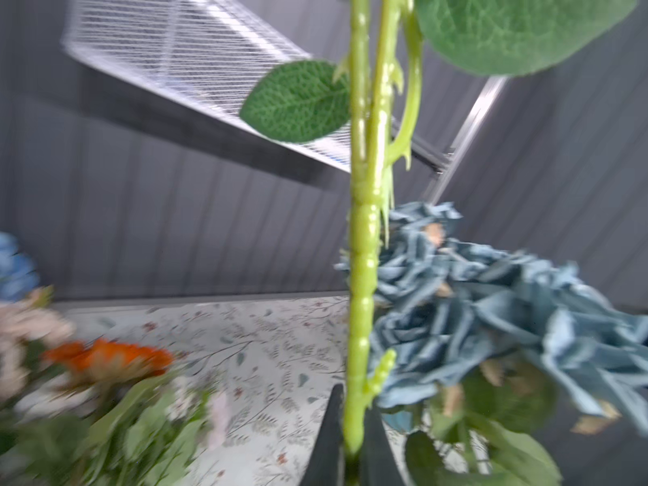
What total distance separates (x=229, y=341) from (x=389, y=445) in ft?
1.651

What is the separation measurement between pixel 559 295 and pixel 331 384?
1.496ft

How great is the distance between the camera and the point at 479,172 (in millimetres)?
711

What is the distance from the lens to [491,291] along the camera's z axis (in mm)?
159

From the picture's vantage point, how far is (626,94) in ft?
1.632

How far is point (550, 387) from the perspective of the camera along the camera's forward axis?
0.473 ft

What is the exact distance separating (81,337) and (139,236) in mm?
155

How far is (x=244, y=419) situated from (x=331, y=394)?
15.80 inches

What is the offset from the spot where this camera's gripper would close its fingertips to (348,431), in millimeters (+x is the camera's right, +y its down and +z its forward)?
(-3, -6, -27)

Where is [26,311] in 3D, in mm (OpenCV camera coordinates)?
(-353, 76, 360)

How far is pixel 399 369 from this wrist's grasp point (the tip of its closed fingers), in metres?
0.082

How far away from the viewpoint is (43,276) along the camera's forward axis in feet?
1.465

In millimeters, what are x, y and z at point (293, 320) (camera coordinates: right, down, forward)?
(-67, 166, 630)

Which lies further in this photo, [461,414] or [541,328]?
[461,414]

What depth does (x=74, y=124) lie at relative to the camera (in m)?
0.371

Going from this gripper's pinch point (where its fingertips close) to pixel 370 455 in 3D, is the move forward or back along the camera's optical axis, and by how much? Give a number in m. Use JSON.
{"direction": "back", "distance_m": 0.032}

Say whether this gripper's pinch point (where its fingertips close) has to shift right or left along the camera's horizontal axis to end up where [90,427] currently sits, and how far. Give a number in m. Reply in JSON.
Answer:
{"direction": "left", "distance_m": 0.226}

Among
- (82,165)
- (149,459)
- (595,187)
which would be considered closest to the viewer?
(149,459)

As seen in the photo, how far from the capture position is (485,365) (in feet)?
0.507

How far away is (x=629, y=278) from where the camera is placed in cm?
47.7

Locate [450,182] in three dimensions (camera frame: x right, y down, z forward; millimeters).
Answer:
(379, -168, 775)

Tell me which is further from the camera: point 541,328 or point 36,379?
point 36,379

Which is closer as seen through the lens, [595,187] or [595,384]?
[595,384]

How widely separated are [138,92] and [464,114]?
0.716 m

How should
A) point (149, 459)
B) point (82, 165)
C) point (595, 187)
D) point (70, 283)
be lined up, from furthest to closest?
point (595, 187), point (70, 283), point (82, 165), point (149, 459)

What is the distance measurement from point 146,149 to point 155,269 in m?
0.208

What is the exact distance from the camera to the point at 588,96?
0.542 m
